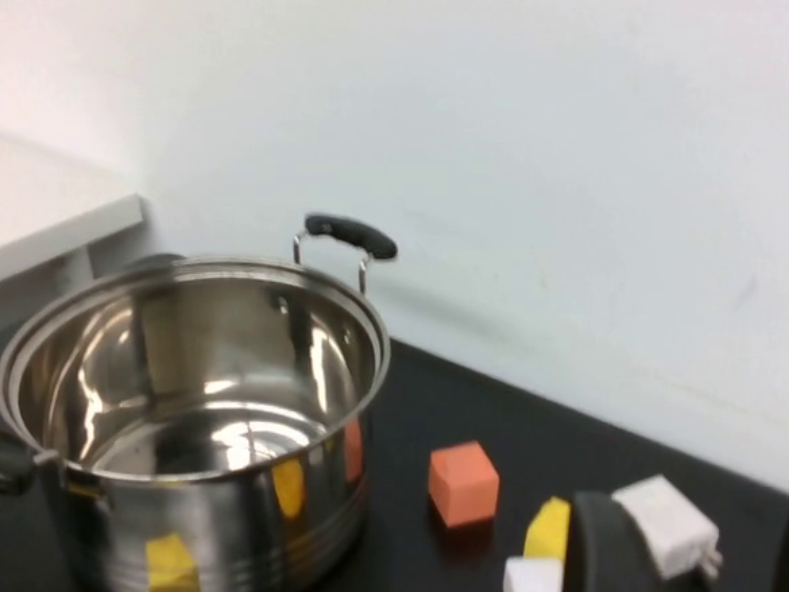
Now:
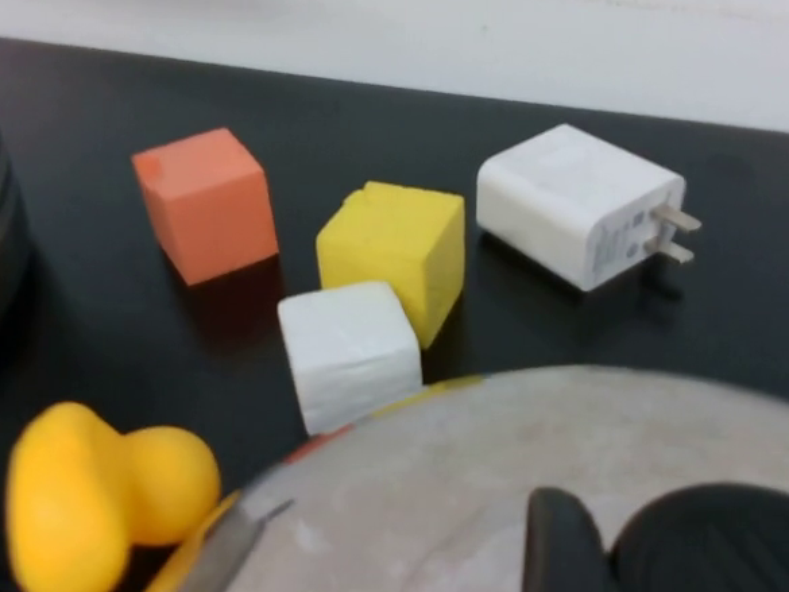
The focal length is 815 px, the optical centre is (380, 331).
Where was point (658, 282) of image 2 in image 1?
[699, 582]
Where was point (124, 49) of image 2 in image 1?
[393, 329]
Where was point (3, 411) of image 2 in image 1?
[362, 583]
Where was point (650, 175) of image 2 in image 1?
[701, 524]
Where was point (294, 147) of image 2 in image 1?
[501, 438]
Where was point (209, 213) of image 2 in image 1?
[468, 495]
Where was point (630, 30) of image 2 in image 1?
[710, 410]
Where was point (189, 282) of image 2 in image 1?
[448, 525]
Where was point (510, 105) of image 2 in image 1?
[631, 432]
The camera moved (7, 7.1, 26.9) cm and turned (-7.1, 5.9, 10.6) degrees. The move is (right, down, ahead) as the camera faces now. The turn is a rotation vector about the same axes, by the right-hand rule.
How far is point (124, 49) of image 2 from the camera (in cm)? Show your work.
Same point in image 1: (393, 329)
Lens distortion: small
With the camera's turn undone = (393, 329) rotated by (7.1, -5.9, -10.6) degrees = (299, 233)
Parallax in y = 233 - 49 = 184 px
Pixels from centre = 233 - 331 = -98 px
Depth = (focal length * move down - pixels from centre * move ahead) / parallax = (815 * 7.1 - (-98) * 26.9) / 184 = (5786.5 - (-2636.2)) / 184 = 8422.7 / 184 = 45.8 cm
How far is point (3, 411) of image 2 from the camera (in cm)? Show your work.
Same point in image 1: (362, 583)
Lens distortion: small
With the camera's turn undone = (362, 583) rotated by (7.1, -5.9, -10.6) degrees = (316, 484)
Parallax in x = 316 - 3 = 313 px
Pixels from centre = 316 - 380 = -64 px
Depth = (focal length * move right - pixels from centre * move ahead) / parallax = (815 * 7 - (-64) * 26.9) / 313 = (5705 - (-1721.6)) / 313 = 7426.6 / 313 = 23.7 cm
